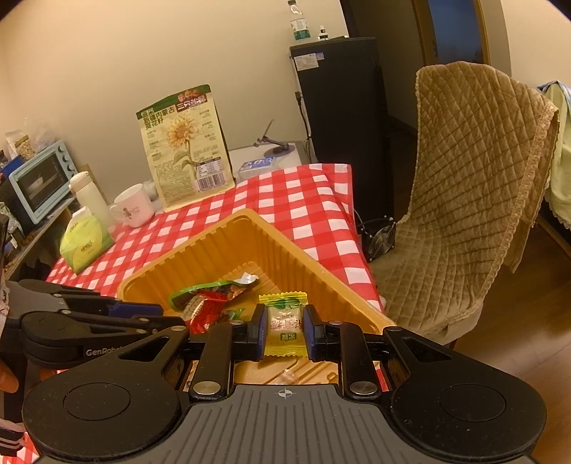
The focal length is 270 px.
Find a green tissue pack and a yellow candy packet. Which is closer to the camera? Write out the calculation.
Green tissue pack: pixel (85, 246), depth ≈ 49.6 cm
Yellow candy packet: pixel (284, 330), depth ≈ 13.4 cm
Comparison: 13.4 < 49.6
Closer to the camera: yellow candy packet
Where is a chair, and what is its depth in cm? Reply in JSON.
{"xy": [464, 185], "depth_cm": 54.1}
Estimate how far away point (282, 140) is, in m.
1.187
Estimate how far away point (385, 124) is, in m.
0.841
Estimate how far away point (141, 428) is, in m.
0.039
